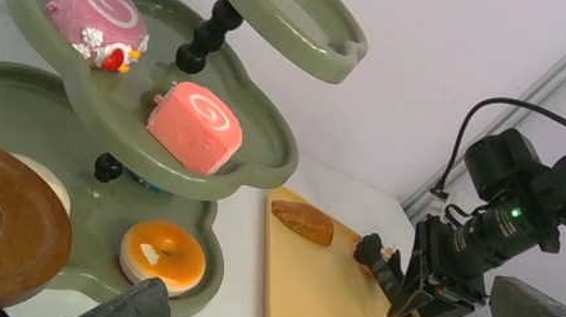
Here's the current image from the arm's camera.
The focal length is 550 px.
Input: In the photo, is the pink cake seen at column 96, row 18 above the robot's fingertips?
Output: Yes.
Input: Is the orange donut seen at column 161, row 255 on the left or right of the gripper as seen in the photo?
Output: The answer is left.
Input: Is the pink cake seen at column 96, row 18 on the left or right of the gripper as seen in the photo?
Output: The answer is left.
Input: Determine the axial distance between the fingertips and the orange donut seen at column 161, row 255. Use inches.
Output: Approximately 7.1 inches.
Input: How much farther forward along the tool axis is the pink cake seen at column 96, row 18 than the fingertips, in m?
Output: Roughly 0.241 meters.
